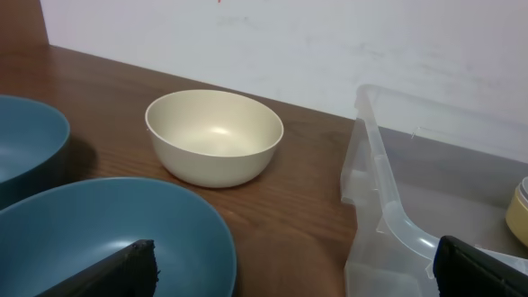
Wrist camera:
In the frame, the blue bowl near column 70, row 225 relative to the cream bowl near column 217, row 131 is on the left.
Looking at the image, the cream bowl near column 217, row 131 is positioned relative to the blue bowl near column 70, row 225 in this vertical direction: up.
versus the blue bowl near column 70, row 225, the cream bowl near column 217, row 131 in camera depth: farther
